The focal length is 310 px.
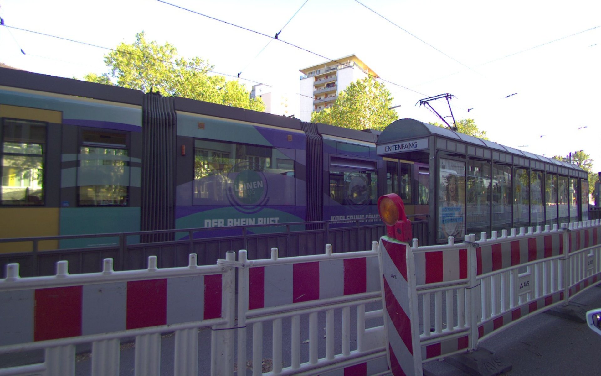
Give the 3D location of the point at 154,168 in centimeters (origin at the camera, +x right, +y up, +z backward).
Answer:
(-265, 38, -551)

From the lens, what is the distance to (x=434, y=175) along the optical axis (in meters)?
6.67

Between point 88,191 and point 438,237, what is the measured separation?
669 cm

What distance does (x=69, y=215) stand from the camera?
484cm

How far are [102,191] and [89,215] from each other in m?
0.41

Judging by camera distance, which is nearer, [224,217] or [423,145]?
[224,217]

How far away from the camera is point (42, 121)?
185 inches

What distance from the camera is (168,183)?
5625mm

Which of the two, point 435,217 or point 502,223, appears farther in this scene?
point 435,217

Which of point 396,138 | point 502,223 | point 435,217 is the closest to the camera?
point 502,223

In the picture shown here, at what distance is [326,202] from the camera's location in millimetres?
7705

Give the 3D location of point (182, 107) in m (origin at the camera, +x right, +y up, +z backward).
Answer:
(-2.33, 1.55, -6.00)

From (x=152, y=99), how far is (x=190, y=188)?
1719mm

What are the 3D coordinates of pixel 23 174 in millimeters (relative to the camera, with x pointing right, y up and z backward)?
(-4147, 233, -4573)

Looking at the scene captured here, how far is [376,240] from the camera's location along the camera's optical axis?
5635 mm

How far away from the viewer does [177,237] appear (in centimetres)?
566

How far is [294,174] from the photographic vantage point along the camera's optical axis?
23.8 ft

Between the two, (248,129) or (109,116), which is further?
(248,129)

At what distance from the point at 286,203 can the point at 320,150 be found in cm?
161

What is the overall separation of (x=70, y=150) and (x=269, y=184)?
11.7 feet

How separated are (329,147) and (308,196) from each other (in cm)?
135

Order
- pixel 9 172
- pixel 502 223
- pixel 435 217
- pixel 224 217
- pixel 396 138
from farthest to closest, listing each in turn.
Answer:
pixel 396 138 → pixel 435 217 → pixel 224 217 → pixel 9 172 → pixel 502 223

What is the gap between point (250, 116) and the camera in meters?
6.80
